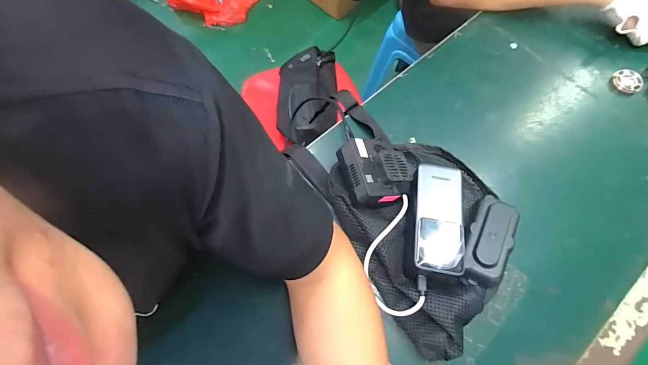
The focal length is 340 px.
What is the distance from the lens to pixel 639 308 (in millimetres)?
398

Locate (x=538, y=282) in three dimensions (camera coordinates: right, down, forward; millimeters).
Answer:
(257, 119, 408)

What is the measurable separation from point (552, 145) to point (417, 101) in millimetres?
196

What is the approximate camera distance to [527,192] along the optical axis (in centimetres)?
45.3

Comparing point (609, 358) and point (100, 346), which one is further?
point (609, 358)

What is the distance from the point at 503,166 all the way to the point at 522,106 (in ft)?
0.35

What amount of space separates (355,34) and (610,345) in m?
1.33

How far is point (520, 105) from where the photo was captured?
50.4cm

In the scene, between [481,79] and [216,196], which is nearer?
[216,196]

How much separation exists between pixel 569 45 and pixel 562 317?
0.42 metres

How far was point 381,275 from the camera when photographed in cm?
40.2

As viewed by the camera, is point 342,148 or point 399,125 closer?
point 342,148

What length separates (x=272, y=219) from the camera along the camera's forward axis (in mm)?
269

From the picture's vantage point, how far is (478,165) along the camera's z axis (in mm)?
466

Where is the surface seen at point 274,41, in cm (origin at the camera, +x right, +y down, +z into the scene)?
(-20.3, -57.2, 138.7)

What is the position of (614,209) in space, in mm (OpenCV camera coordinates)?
(377, 35, 442)

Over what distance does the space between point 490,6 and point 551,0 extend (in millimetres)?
89

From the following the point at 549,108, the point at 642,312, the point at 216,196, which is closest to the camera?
the point at 216,196

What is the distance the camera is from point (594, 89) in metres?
0.52

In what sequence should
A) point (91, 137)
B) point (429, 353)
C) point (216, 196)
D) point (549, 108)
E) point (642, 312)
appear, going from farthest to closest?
point (549, 108) → point (642, 312) → point (429, 353) → point (216, 196) → point (91, 137)

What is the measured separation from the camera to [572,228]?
1.425 feet

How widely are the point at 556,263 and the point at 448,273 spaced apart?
169 millimetres

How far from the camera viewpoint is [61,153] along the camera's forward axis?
0.15 meters
